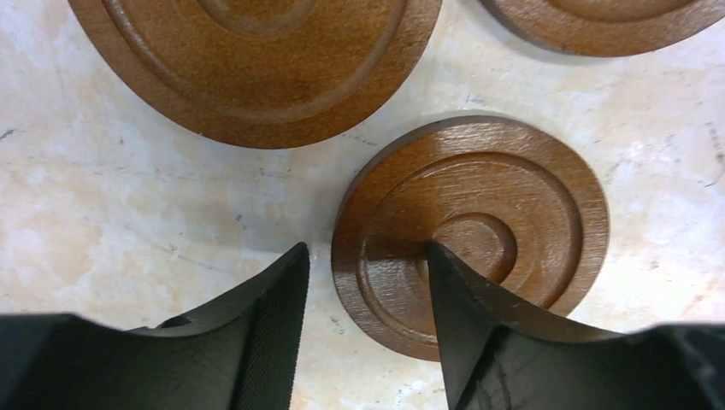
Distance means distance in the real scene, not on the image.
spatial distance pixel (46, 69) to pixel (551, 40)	0.164m
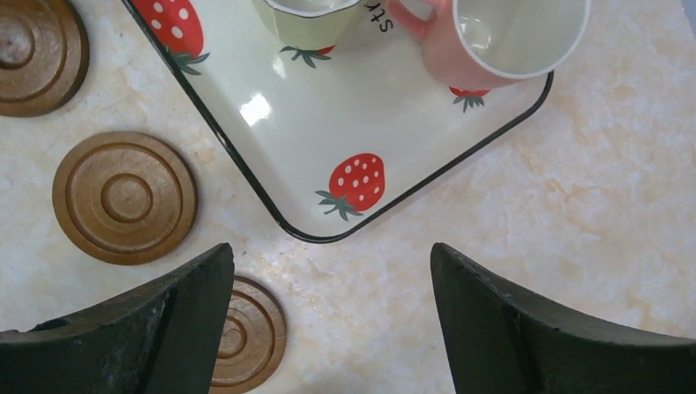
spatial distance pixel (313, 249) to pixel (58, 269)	0.216m
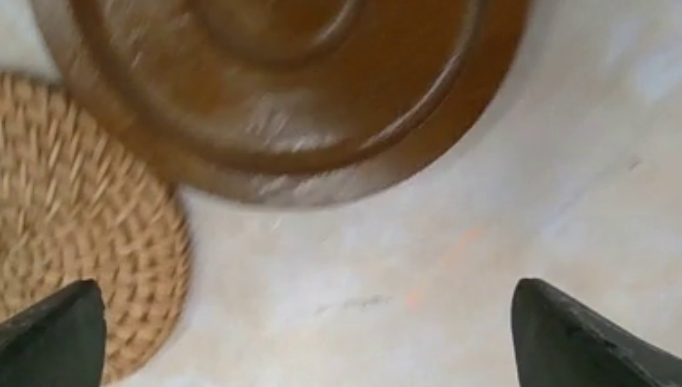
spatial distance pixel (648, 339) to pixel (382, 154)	0.094m
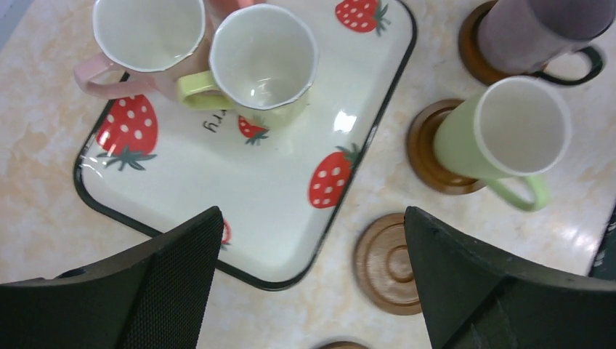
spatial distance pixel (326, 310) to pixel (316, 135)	0.191m
